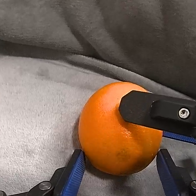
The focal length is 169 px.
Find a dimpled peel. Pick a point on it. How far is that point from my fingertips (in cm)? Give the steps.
Where the fingertips would meet: at (120, 153), depth ≈ 13.1 cm
Dimpled peel: at (117, 131), depth ≈ 9.9 cm
Forward = object depth - fingertip depth = 9.9 - 13.1 = -3.2 cm
Right of the fingertips ≈ -0.2 cm
Down from the fingertips ≈ -2.2 cm
Total distance = √(forward² + right² + down²) = √((-3.2)² + (-0.2)² + (-2.2)²) = 3.9 cm
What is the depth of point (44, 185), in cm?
7.2
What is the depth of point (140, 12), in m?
0.14
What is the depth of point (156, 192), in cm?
13.4
